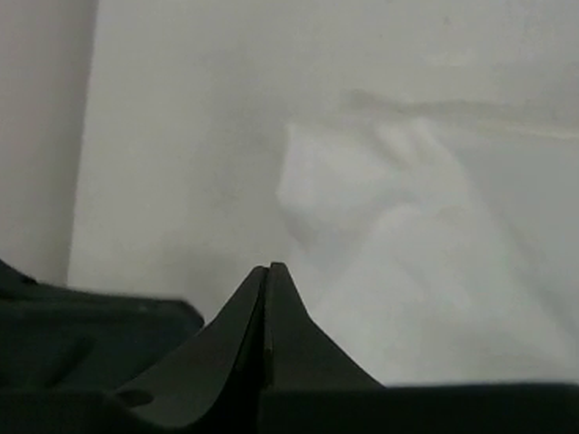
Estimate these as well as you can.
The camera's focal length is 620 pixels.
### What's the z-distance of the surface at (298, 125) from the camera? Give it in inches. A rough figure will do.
13 inches

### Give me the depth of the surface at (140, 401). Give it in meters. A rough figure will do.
0.07 meters

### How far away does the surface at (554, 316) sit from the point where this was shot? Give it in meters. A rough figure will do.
0.20 meters

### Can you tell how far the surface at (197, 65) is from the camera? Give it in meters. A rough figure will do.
0.45 meters

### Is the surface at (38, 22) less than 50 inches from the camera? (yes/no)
yes

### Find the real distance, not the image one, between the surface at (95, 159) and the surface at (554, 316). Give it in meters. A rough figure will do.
0.53 meters

